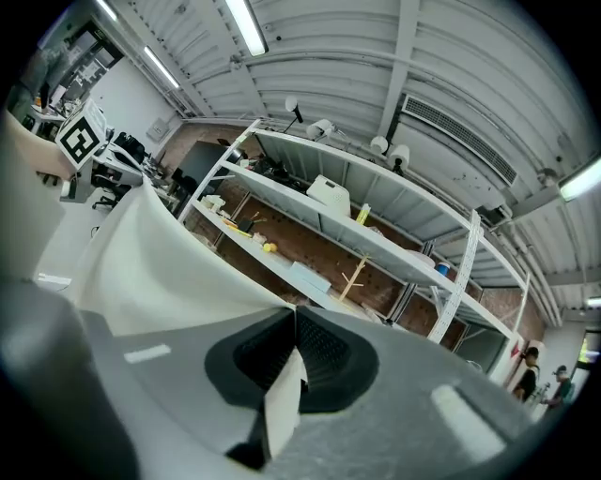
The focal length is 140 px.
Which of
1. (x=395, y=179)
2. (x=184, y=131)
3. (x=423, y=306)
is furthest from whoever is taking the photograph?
(x=184, y=131)

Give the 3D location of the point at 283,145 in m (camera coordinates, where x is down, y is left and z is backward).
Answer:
(-0.793, 0.127, -1.096)

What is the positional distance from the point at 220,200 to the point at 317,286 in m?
1.048

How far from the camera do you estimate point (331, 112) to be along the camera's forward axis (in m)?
1.433

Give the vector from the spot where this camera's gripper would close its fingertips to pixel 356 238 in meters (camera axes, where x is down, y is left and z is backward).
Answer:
(-0.046, -0.378, -0.754)

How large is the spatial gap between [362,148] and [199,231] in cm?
230.3

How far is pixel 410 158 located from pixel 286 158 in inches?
49.70

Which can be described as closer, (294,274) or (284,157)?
(294,274)

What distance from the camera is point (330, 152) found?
2.775 feet

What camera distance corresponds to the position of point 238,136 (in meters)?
2.031

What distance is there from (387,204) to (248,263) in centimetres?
145.6

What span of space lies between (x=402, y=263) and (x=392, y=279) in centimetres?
61.9

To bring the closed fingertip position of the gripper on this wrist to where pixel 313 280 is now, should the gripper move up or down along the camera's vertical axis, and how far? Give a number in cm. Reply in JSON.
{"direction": "down", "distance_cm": 18.1}

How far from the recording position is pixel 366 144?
4.399 ft

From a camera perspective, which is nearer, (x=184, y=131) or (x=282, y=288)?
(x=282, y=288)

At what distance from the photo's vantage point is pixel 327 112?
1460mm

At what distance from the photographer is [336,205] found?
0.794 m

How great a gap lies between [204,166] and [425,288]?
254.0cm

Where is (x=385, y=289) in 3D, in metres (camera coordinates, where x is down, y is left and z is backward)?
(0.483, -0.817, -1.158)

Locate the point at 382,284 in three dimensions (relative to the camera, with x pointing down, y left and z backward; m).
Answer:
(0.439, -0.790, -1.173)

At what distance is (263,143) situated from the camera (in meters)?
1.253

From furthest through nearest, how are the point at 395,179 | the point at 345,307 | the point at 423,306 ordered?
the point at 423,306 → the point at 395,179 → the point at 345,307

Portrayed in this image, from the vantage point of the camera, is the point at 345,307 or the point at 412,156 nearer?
the point at 345,307

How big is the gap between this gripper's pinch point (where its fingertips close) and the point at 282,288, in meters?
1.337

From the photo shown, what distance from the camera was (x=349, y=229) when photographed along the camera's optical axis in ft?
2.339

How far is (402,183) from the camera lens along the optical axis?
703 millimetres

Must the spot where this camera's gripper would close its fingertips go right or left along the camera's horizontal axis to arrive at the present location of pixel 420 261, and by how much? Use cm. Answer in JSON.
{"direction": "right", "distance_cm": 64.2}
